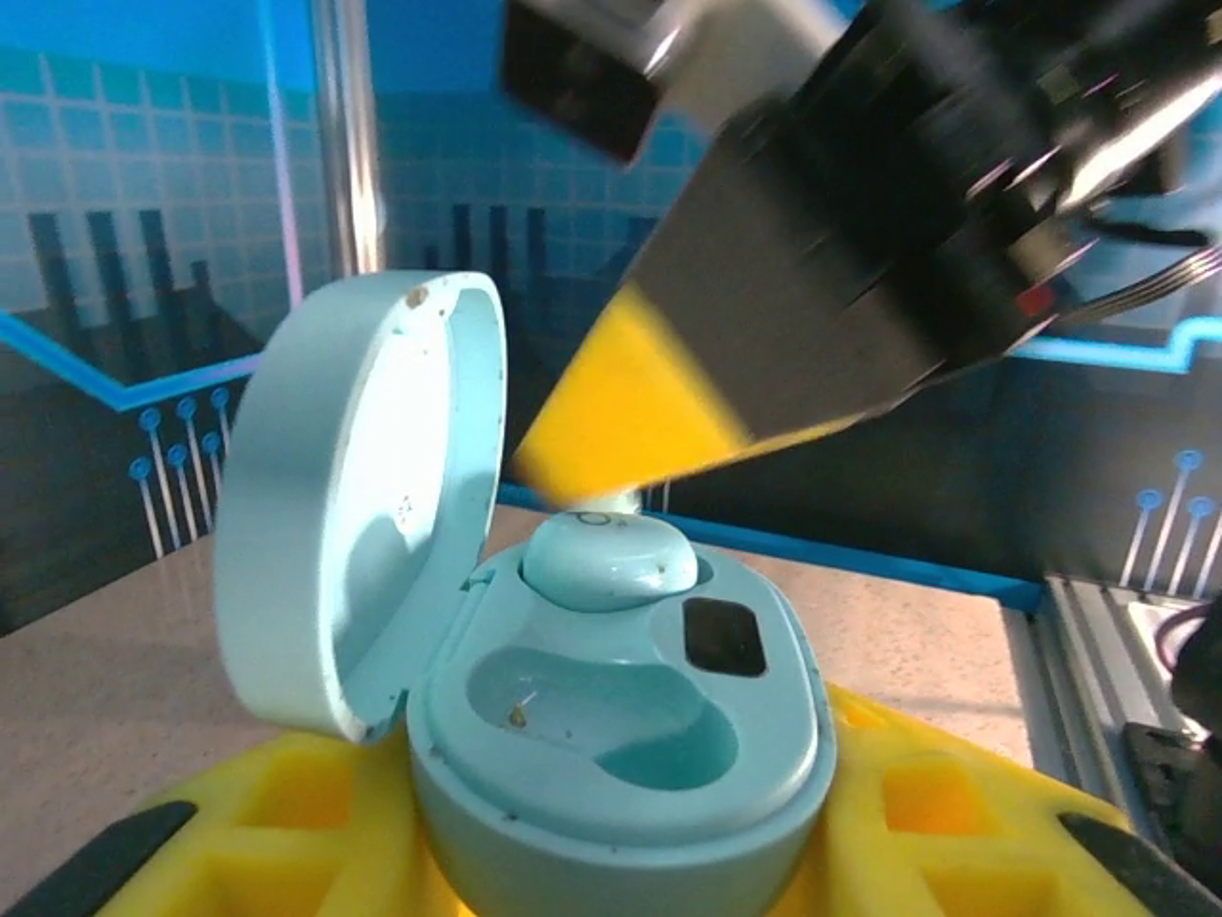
Query: Does reaching the lid with the camera take a longer move than reaching the light blue earbud located at [592, 562]?
Result: No
Query: In a mirror-image copy of this photo, is the light blue earbud located at [592, 562] to the right or left of the lid?
Result: Left
Query: In a photo editor, should I drag the light blue earbud located at [592, 562] right or left to bring it horizontally closer to the lid?
Result: Left
Query: At a constant speed, which of the lid or the light blue earbud located at [592, 562] would the camera reach later if heading straight for it?
Result: The light blue earbud
